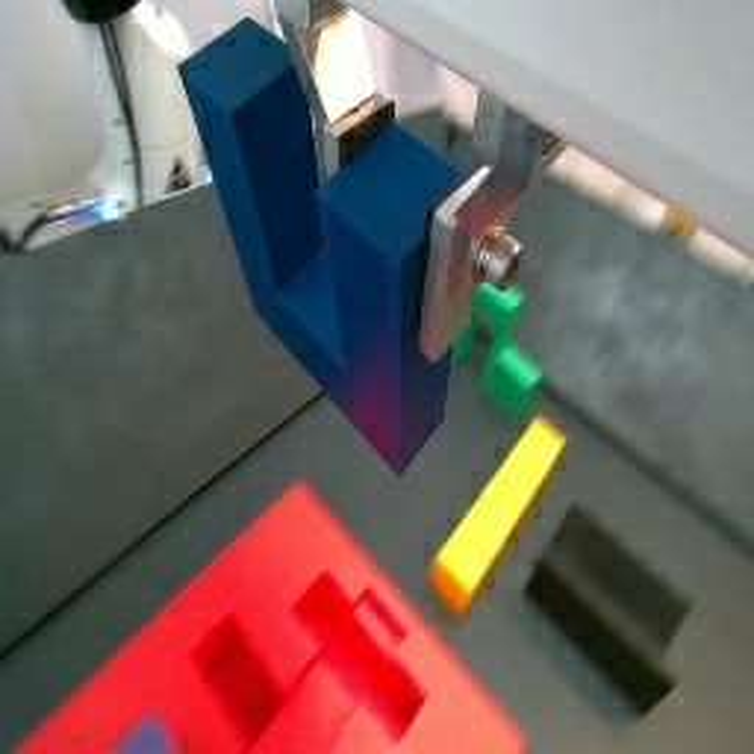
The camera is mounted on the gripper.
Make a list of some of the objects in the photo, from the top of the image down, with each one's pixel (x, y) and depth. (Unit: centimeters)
- green block: [496, 310], 55.0 cm
- green block: [460, 349], 62.3 cm
- green block: [511, 378], 56.4 cm
- yellow rectangular block: [460, 569], 40.5 cm
- black plastic block: [622, 617], 43.4 cm
- red puzzle board: [293, 640], 33.3 cm

